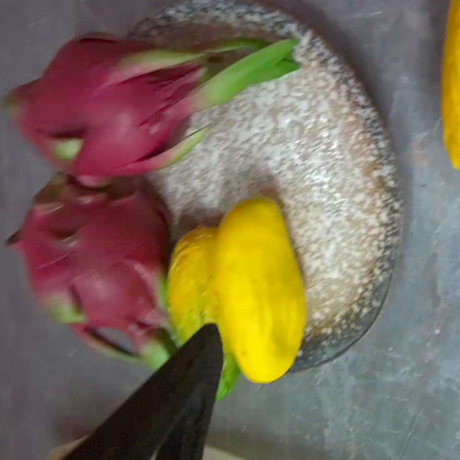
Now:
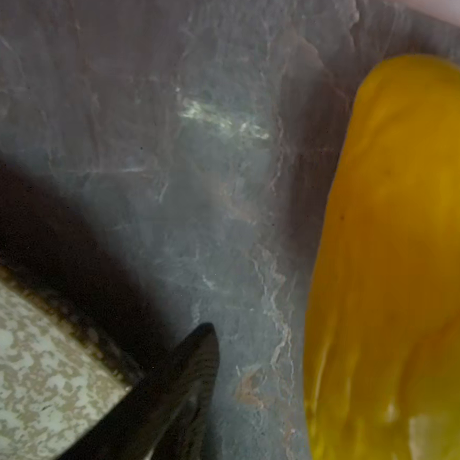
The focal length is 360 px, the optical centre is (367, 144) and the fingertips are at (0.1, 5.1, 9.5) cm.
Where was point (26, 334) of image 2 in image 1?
[316, 101]
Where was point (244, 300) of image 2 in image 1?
[422, 88]
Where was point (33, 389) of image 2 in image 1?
[310, 138]
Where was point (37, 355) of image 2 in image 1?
[318, 115]
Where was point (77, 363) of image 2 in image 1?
[337, 117]
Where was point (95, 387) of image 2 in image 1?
[343, 134]
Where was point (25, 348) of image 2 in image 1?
[313, 111]
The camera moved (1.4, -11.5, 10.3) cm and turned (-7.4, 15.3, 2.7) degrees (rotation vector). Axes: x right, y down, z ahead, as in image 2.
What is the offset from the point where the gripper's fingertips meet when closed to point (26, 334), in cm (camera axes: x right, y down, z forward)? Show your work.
In image 1: (316, 101)
Lens distortion: small
With the camera's turn undone = (316, 101) rotated by (7.4, -15.3, -2.7) degrees = (205, 52)
Disparity in y = 52 - 334 = -282 px
Pixels from centre = 52 - 144 = -92 px
Depth = (focal length × move down - pixels from centre × move ahead) / disparity = (360 × (-11.5) - (-92) × 10.3) / (-282) = (-4140 - (-947.6)) / (-282) = -3192.4 / (-282) = 11.3 cm
Right of the camera ≈ -10.7 cm
Down from the camera ≈ 5.6 cm
From the fingertips = (right, down, depth) - fingertips = (-10.7, 5.6, 11.3) - (0.1, 5.1, 9.5) = (-10.8, 0.5, 1.8) cm
Between the fingers? no
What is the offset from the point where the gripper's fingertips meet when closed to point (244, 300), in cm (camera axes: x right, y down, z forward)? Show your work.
In image 1: (422, 88)
Lens distortion: small
With the camera's turn undone = (422, 88) rotated by (7.4, -15.3, -2.7) degrees = (321, 39)
Disparity in y = 39 - 300 = -261 px
Pixels from centre = 39 - 144 = -105 px
Depth = (focal length × move down - pixels from centre × move ahead) / disparity = (360 × (-11.5) - (-105) × 10.3) / (-261) = (-4140 - (-1081.5)) / (-261) = -3058.5 / (-261) = 11.7 cm
Right of the camera ≈ -4.0 cm
Down from the camera ≈ 4.7 cm
From the fingertips = (right, down, depth) - fingertips = (-4.0, 4.7, 11.7) - (0.1, 5.1, 9.5) = (-4.1, -0.4, 2.2) cm
Between the fingers? no
